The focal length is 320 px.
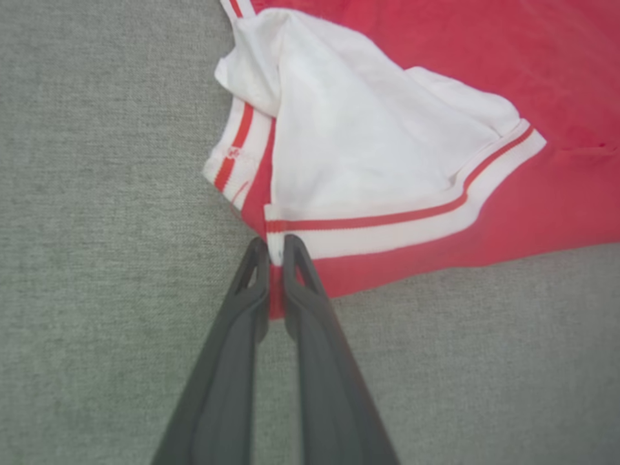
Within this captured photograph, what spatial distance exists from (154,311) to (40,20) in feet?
0.473

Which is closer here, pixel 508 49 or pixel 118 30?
pixel 118 30

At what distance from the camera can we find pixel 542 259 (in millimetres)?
170

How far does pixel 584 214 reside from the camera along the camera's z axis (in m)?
0.171

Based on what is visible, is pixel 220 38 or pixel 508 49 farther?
pixel 508 49

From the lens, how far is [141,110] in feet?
0.433

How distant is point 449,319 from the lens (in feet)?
0.500

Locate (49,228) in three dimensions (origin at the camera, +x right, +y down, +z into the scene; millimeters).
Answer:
(-100, -1, 115)

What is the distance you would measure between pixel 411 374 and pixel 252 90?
0.139 meters

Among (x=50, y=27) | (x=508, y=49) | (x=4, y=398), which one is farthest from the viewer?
(x=508, y=49)

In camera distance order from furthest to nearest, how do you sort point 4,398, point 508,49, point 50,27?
point 508,49, point 50,27, point 4,398

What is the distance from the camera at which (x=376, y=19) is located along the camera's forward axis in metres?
0.167

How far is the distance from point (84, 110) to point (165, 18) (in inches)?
2.39

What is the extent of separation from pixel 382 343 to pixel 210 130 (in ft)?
0.397

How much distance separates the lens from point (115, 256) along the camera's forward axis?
0.392 ft

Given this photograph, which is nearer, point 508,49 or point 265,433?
point 265,433

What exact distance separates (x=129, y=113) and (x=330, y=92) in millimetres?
86

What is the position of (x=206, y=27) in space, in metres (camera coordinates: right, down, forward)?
(-0.050, -0.101, 0.148)

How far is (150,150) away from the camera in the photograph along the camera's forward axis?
12.9cm

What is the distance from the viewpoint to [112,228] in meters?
0.121

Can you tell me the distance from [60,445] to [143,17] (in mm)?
184

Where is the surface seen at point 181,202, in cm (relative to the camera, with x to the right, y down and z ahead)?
(-5.3, -1.3, 12.9)

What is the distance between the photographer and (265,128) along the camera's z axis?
0.409 ft
